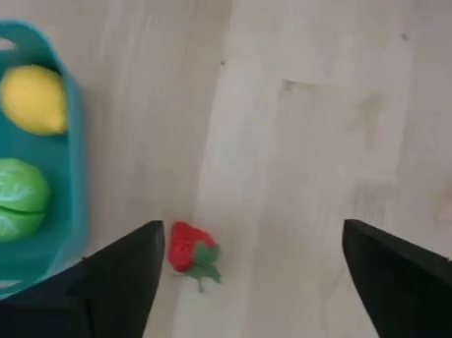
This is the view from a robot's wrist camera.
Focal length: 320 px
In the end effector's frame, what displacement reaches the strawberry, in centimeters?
left by 2.9 cm, down by 5.6 cm and forward by 7.6 cm
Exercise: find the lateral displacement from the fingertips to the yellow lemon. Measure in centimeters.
left by 12.9 cm
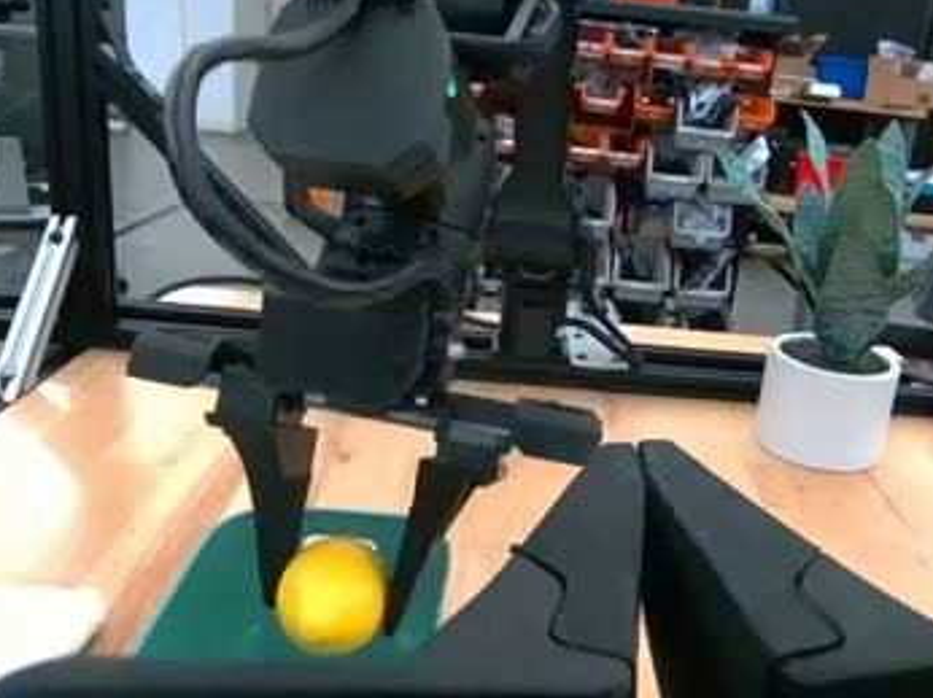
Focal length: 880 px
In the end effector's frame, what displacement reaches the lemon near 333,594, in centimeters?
left by 9.0 cm, down by 14.8 cm and forward by 16.9 cm
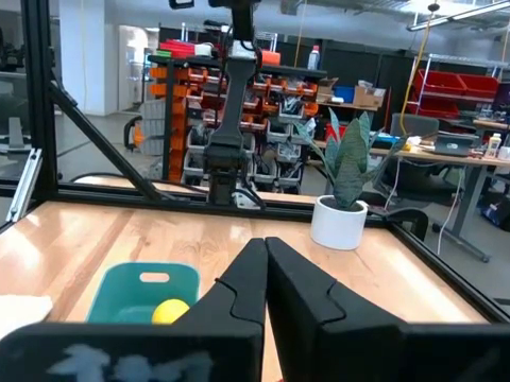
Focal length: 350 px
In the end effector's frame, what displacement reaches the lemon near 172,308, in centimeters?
left by 7.1 cm, down by 18.2 cm and forward by 19.6 cm
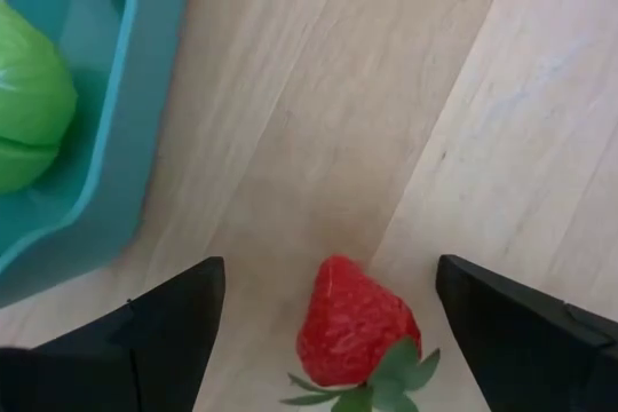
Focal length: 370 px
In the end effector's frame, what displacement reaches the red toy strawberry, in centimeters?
right by 0.4 cm, down by 0.3 cm and back by 2.6 cm
